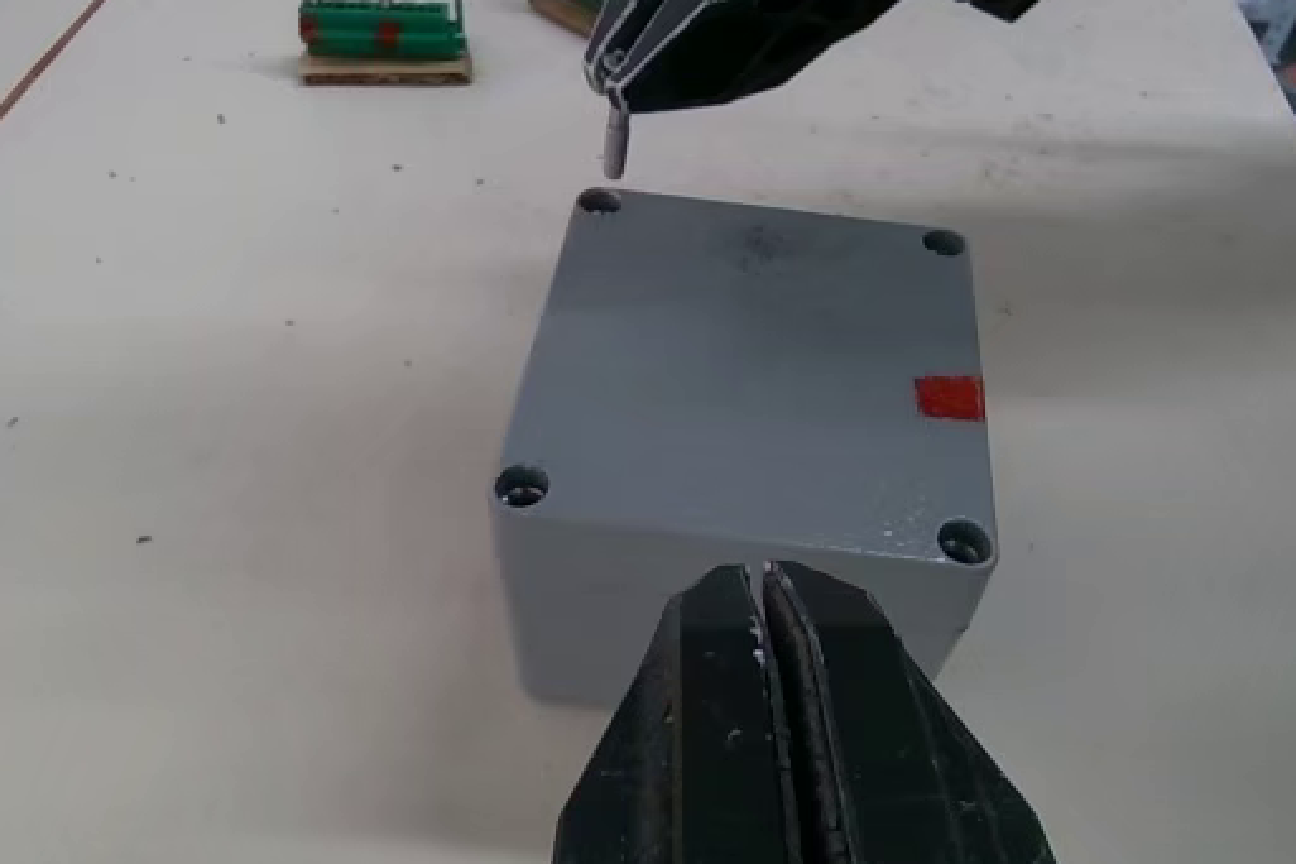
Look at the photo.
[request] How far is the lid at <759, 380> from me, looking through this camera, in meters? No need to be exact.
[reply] 0.15 m
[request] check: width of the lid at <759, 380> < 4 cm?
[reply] no
